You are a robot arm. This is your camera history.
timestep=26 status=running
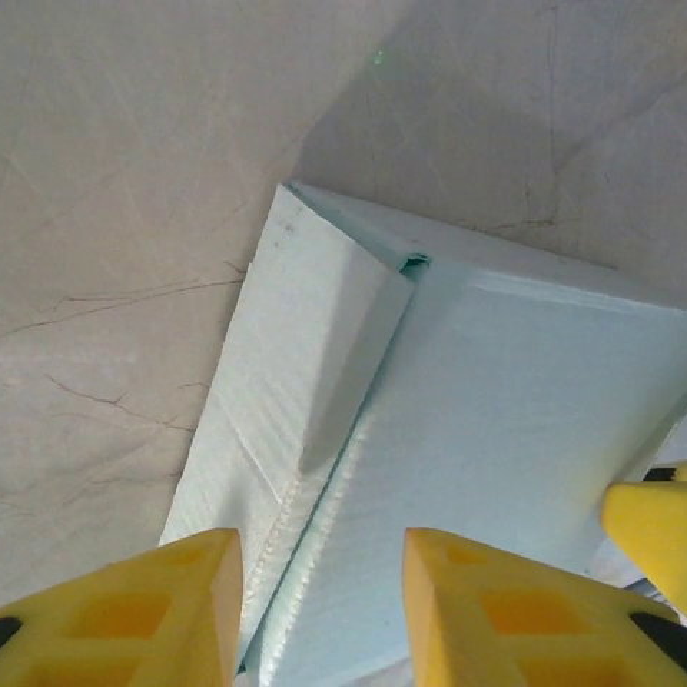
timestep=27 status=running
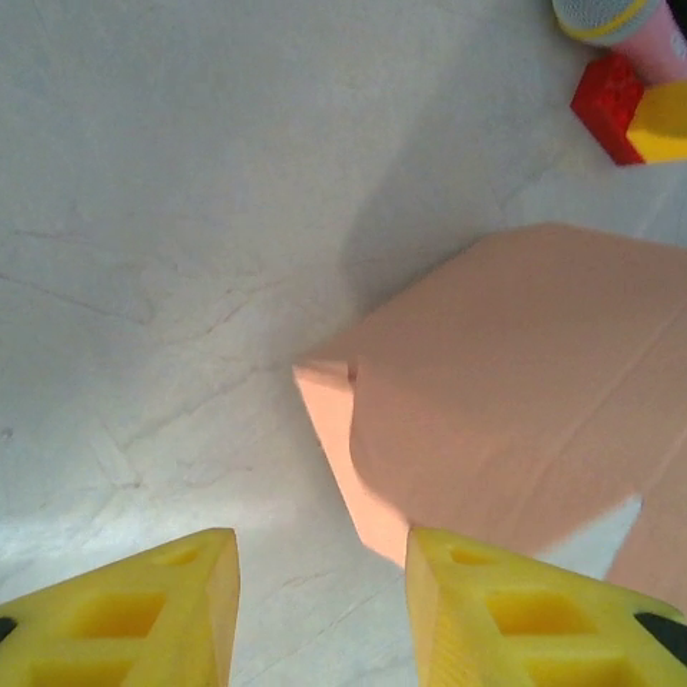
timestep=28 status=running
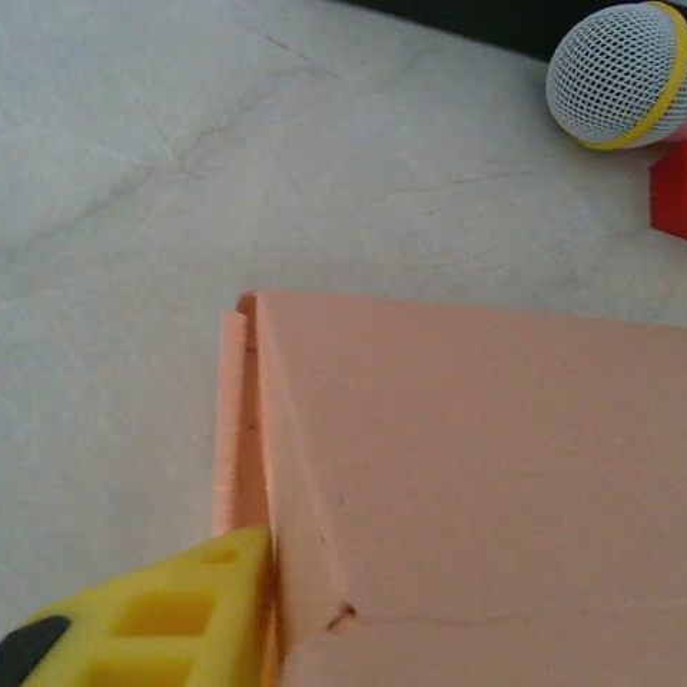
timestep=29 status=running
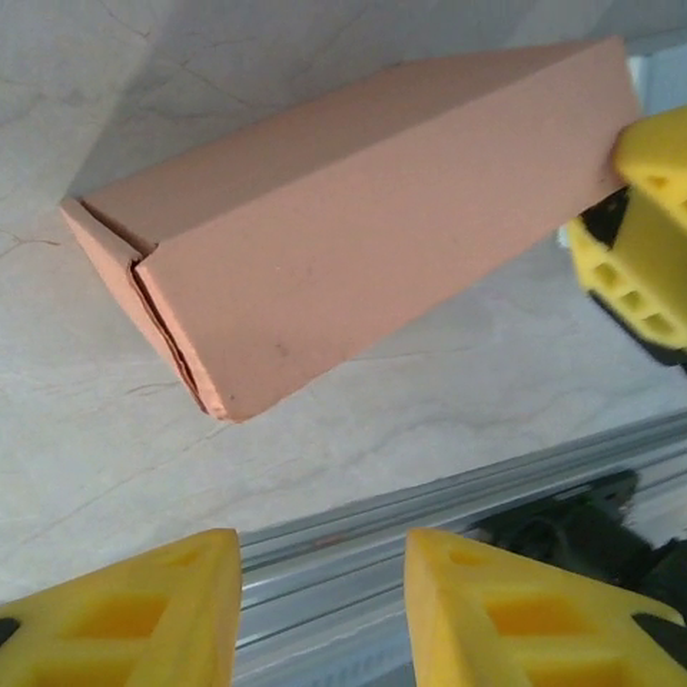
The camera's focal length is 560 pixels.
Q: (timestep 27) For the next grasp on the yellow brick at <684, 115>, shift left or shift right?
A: Right!
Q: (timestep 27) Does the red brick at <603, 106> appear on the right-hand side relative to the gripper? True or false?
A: True.
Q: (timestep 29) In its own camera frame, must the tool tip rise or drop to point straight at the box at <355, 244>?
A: It has to go up to point at the box at <355, 244>.
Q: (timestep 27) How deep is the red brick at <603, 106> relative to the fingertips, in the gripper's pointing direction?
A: About 27.9 centimetres along the axis.
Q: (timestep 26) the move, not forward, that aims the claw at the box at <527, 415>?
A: The offset is 4.4 centimetres to the right and 0.7 centimetres up.
